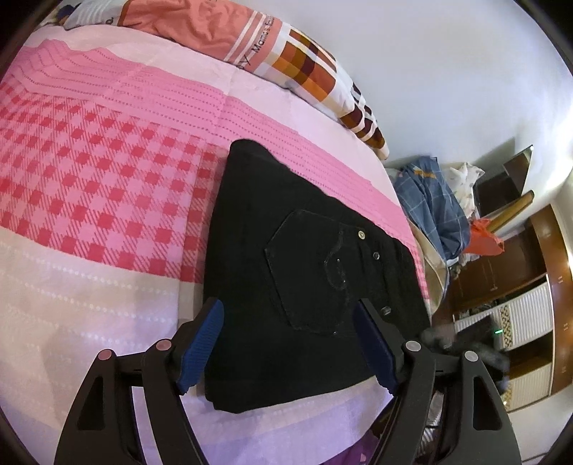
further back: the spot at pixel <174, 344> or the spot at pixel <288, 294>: spot at pixel <288, 294>
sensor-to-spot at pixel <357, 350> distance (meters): 0.22
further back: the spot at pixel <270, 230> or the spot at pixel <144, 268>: spot at pixel <270, 230>
